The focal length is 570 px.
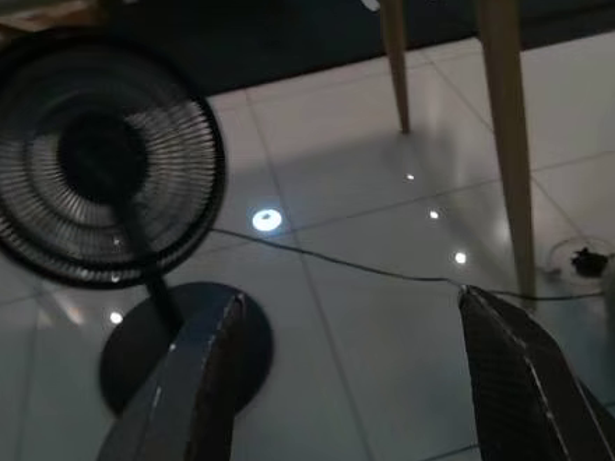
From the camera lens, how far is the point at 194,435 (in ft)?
0.238

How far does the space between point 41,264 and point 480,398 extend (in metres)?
0.745

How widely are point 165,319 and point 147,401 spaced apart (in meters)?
0.948

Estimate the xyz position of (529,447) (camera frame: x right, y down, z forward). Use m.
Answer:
(0.031, 0.030, 0.077)

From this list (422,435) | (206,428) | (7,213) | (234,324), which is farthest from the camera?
(422,435)

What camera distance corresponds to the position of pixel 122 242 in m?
0.770

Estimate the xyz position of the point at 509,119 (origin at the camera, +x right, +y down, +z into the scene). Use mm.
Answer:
(291, -161, 819)

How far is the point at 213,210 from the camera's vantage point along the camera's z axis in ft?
2.560

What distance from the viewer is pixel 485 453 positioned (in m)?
0.093

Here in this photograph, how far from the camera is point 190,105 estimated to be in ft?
2.462

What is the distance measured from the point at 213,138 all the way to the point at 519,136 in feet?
1.448

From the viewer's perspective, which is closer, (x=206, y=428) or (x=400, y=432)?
(x=206, y=428)

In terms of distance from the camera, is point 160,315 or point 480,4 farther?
point 160,315

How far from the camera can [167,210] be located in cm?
78.1

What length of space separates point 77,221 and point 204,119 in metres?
0.218

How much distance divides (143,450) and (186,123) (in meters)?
0.722

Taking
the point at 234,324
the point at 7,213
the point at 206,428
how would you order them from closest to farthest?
the point at 206,428 < the point at 234,324 < the point at 7,213

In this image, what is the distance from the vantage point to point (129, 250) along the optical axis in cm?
77.2

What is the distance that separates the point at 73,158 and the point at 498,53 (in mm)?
582

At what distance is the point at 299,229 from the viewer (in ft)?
4.133

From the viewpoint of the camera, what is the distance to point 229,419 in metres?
0.096

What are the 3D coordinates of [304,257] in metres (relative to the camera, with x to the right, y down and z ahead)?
(-0.007, 0.057, 1.200)

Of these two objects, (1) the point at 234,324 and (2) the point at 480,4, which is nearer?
(1) the point at 234,324
